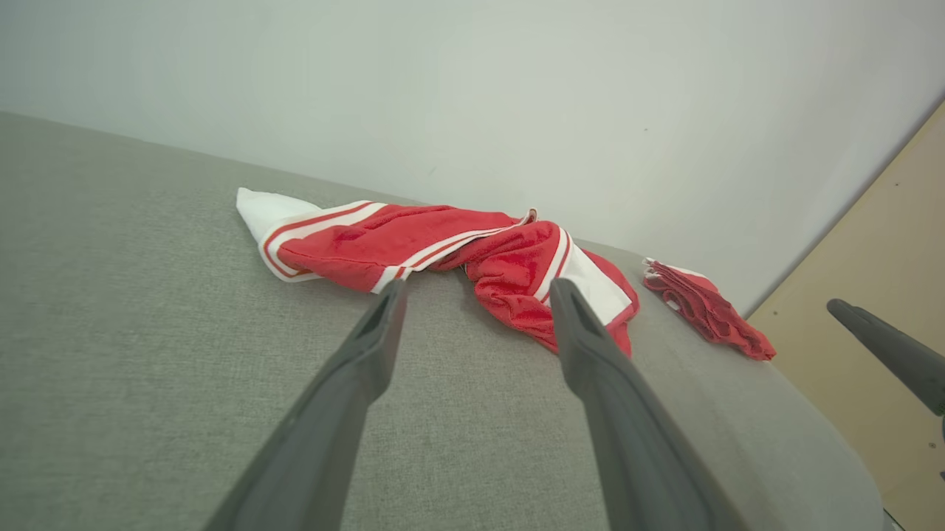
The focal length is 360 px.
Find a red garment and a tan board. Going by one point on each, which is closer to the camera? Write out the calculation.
Red garment: pixel (690, 293), depth ≈ 46.3 cm
Tan board: pixel (867, 249), depth ≈ 95.0 cm
Comparison: 46.3 < 95.0
Closer to the camera: red garment
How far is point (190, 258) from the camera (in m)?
0.229
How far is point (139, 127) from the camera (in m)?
0.463
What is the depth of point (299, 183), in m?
0.385
